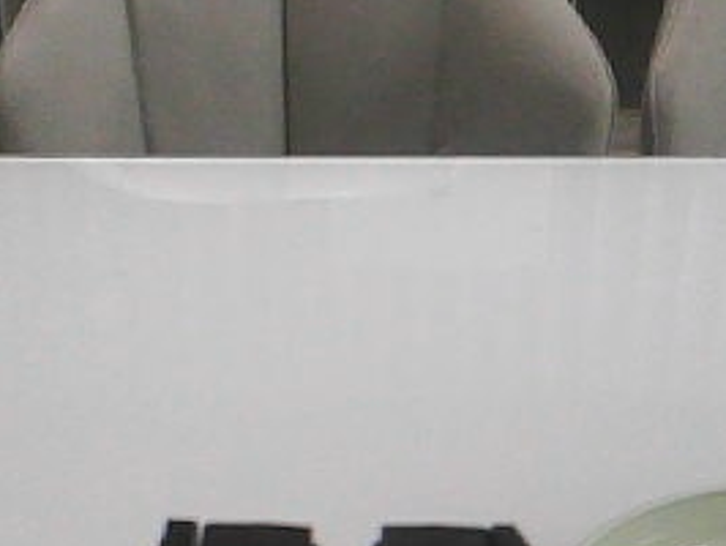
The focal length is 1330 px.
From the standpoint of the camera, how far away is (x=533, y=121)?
1.070 metres

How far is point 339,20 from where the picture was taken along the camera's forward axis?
112.8 centimetres

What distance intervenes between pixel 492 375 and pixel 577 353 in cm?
4.7

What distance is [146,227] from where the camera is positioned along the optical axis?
0.756 meters

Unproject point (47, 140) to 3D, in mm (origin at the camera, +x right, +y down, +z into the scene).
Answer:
(-237, -99, 1006)

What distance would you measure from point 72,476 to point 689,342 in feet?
0.954

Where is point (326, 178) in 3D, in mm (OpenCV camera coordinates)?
(-23, -59, 839)

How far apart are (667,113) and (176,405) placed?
2.088 feet

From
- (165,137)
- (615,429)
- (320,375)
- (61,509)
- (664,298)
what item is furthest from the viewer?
(165,137)

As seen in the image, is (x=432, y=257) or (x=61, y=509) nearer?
(x=61, y=509)

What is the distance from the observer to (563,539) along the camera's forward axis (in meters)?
0.466

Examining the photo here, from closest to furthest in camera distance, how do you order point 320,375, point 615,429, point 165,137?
point 615,429, point 320,375, point 165,137

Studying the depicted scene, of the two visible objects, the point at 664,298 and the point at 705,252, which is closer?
the point at 664,298

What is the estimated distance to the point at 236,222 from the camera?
765 mm

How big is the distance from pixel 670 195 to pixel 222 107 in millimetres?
438

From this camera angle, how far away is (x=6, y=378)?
0.578 meters

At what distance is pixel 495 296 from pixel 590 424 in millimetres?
139

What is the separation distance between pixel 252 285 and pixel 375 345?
9.3cm

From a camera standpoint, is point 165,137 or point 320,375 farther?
point 165,137

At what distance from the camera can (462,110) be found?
1.102 meters

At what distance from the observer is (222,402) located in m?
0.560

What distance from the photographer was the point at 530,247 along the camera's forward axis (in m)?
0.735

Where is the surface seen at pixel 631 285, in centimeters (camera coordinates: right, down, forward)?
(13.7, 0.6, 68.6)
